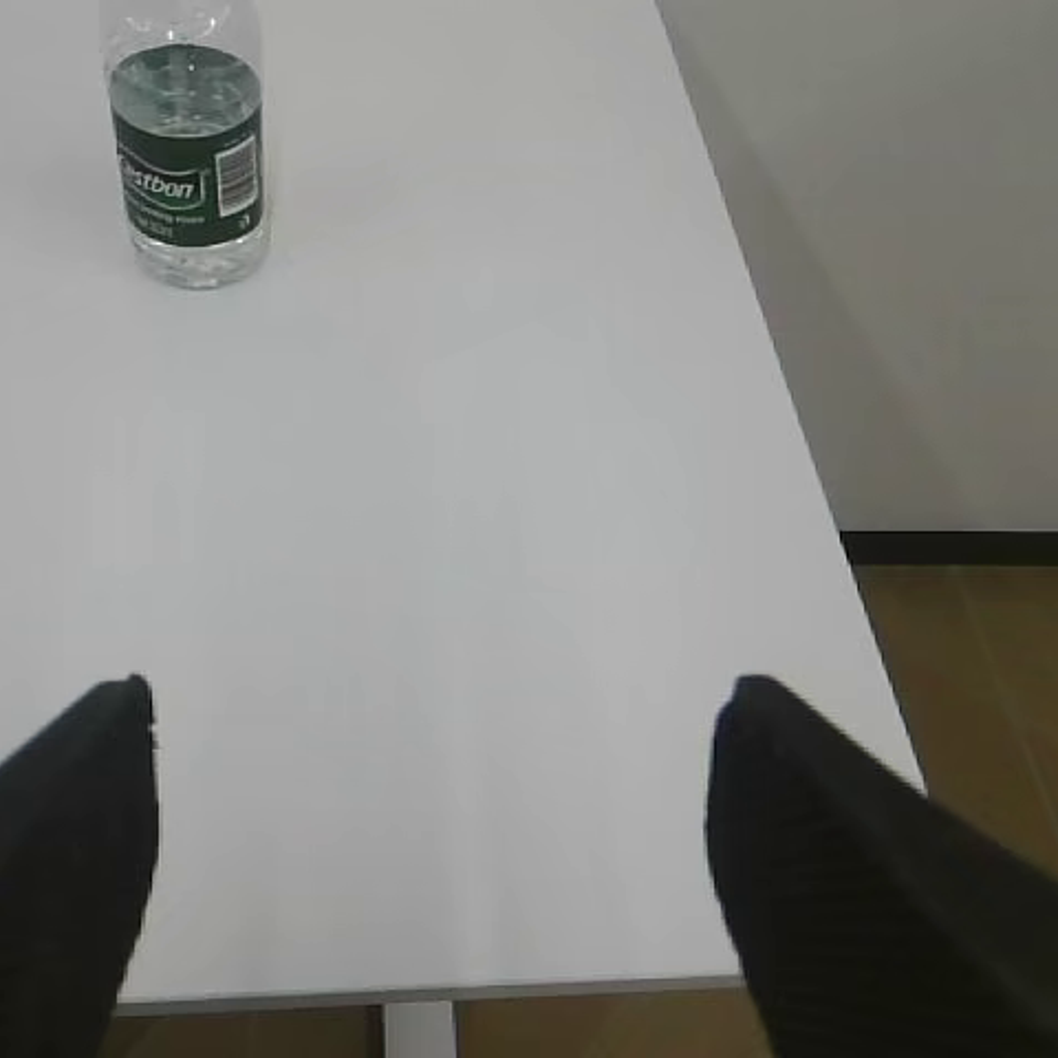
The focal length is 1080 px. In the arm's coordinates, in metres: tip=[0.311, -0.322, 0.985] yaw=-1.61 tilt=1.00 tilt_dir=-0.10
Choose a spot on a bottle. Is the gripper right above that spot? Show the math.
Bottle: pixel (186, 144)
Spot straight below the gripper: (345, 994)
Error right in the image ≈ -0.067 m
Error up in the image ≈ 0.275 m
Image right, in the arm's axes = (cos(yaw), sin(yaw)) = (cos(-1.61), sin(-1.61)) = (-0.039, -0.999)
Image up, in the arm's axes = (-sin(yaw), cos(yaw)) = (0.999, -0.039)
Move = error right × image right + error up × image up = -0.067 × (-0.039, -0.999) + 0.275 × (0.999, -0.039) = (0.277, 0.056) m
New position = tip + move = (0.311, -0.322) + (0.277, 0.056) = (0.588, -0.266) m
Distance to move = √(0.277² + 0.056²) = 0.283 m
Lined up (within 0.02 m)? 0.283 ≥ 0.02, so no
